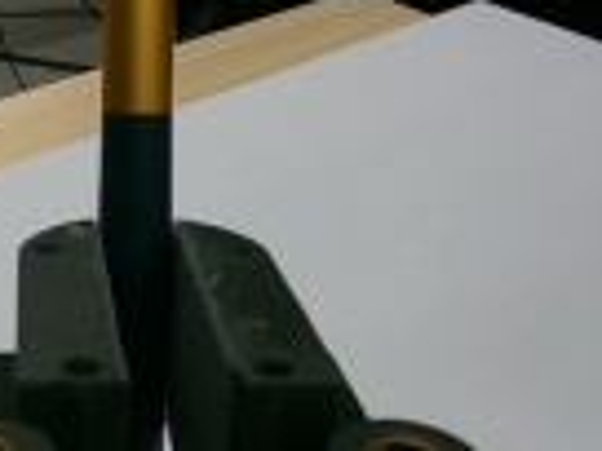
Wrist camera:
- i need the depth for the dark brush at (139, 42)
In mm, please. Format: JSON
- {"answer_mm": 88}
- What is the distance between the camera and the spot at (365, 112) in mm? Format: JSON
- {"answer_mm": 517}
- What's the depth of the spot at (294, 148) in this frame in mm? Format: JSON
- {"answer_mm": 478}
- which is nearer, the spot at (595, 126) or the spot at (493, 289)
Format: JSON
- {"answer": "spot at (493, 289)"}
